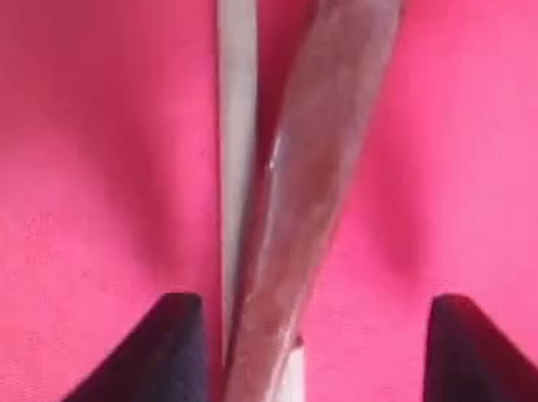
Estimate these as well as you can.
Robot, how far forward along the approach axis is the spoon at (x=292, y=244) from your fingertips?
1.0 cm
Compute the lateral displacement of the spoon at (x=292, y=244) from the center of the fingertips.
left: 0.3 cm
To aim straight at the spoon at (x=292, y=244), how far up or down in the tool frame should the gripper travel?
up: 1.1 cm
